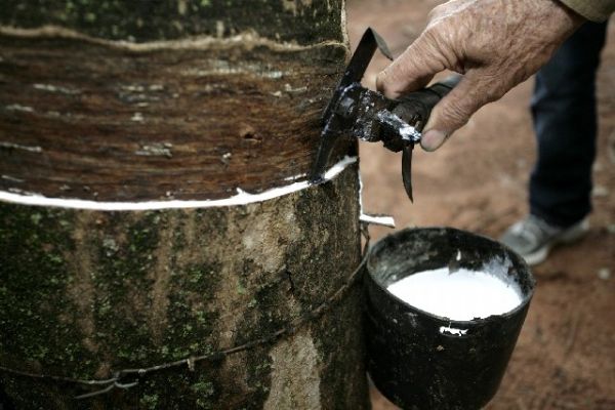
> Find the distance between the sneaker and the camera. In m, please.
1.88 metres
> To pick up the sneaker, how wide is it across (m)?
0.10 metres
